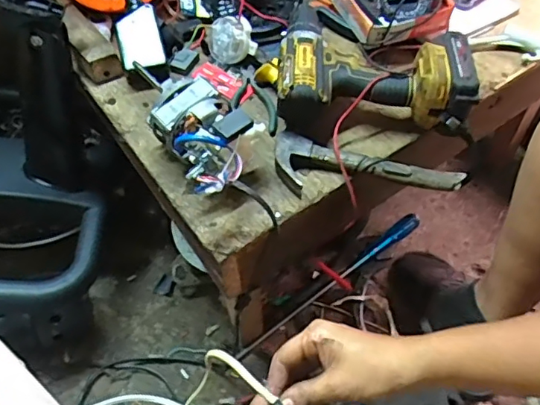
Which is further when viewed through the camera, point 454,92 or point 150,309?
point 150,309

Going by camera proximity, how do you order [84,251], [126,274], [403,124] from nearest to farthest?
[403,124], [84,251], [126,274]

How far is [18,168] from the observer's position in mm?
785

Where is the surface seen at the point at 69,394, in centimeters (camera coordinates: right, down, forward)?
(-27.3, 26.1, 76.0)

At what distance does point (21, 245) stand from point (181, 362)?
0.307m

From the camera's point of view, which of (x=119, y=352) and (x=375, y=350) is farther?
(x=119, y=352)

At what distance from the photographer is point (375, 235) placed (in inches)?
36.23

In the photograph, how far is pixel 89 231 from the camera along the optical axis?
74.8 centimetres

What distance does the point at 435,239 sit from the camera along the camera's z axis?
0.923 m

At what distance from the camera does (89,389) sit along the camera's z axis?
77.3cm

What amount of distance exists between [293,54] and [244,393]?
1.584 feet

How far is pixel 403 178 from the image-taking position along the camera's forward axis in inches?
23.02

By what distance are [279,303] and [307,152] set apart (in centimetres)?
34.6

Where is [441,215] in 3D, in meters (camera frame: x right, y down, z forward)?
(0.299, 0.021, 0.940)

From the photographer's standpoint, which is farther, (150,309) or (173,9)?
(150,309)

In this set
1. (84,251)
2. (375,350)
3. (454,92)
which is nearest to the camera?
(375,350)

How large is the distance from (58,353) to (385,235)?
0.537m

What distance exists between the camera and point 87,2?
715 millimetres

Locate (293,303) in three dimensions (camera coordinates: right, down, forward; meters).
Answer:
(0.036, 0.153, 0.842)

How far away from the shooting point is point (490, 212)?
3.137 ft

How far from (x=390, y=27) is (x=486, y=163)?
0.394 metres

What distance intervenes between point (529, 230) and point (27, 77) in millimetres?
638

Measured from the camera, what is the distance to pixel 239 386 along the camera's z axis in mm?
795
